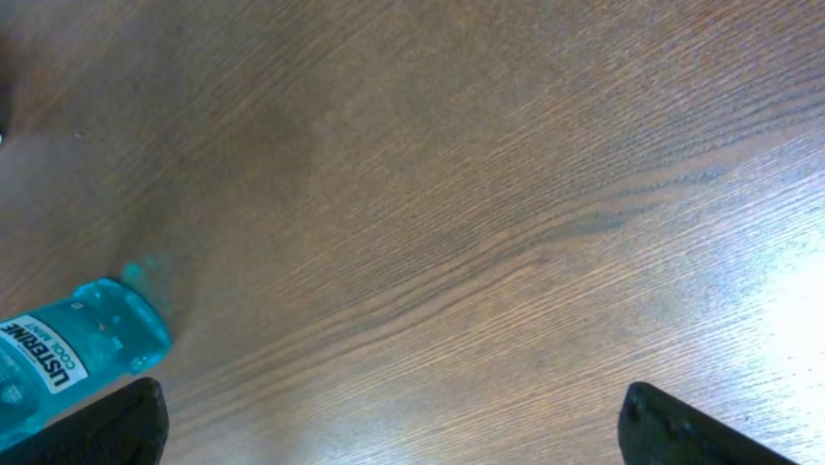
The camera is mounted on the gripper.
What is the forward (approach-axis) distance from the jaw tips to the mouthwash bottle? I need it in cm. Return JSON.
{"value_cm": 13.8}
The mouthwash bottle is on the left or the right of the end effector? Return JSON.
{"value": "left"}
